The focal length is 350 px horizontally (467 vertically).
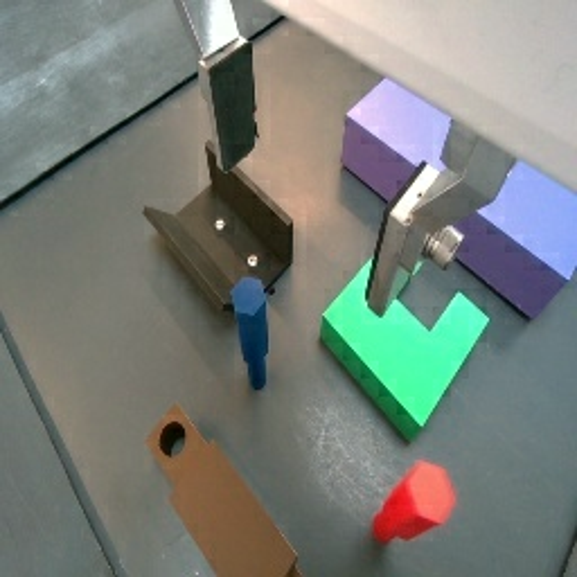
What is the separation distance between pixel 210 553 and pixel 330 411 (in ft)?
0.40

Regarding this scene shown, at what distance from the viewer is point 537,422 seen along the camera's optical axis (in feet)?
0.94

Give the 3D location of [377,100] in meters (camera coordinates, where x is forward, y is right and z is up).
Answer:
(0.380, 0.104, 0.153)

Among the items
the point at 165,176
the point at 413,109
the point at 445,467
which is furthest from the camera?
the point at 165,176

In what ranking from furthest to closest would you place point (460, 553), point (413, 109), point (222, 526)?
point (413, 109) → point (460, 553) → point (222, 526)

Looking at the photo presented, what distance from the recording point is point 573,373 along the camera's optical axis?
304 millimetres

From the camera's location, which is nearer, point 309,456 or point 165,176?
point 309,456

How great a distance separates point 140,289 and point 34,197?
0.569 feet

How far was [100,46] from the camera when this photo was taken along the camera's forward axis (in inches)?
16.88

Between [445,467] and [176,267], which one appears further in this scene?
[176,267]

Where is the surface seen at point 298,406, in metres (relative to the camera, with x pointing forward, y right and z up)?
(0.292, 0.014, -0.074)

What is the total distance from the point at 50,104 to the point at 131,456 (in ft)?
1.07

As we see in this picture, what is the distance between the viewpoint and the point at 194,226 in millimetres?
369

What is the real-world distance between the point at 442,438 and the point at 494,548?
63mm

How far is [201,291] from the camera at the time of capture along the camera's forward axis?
1.121ft

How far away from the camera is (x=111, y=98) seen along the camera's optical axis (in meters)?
0.43

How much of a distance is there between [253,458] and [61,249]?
262 millimetres

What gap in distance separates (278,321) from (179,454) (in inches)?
4.88

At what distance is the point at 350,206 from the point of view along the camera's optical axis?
1.272 ft

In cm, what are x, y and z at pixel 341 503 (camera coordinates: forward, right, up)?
(26.1, 4.4, -12.1)

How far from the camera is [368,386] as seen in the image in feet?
0.95

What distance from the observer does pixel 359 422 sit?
11.28 inches

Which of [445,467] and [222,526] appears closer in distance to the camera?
[222,526]
